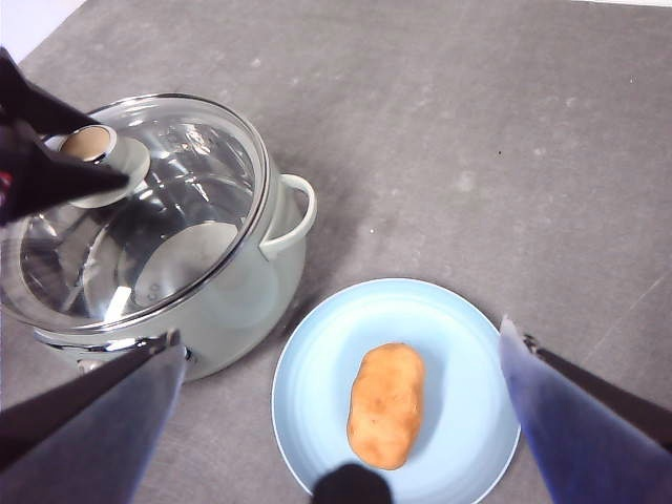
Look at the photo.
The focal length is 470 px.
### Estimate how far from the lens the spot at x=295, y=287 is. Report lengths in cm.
43.6 cm

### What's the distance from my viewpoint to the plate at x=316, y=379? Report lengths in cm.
41.6 cm

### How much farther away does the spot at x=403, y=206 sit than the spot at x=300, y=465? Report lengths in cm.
13.4 cm

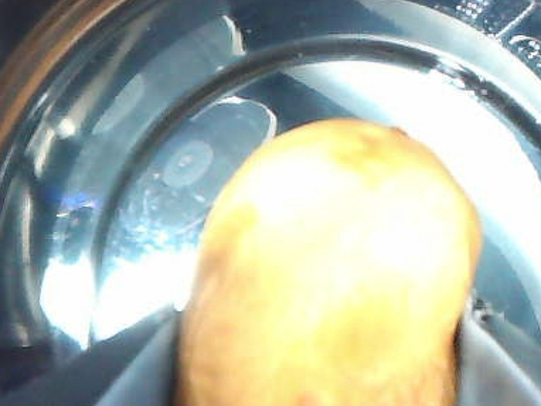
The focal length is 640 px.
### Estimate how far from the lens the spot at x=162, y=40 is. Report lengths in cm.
16.0 cm

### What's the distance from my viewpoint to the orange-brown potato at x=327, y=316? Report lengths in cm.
10.1 cm

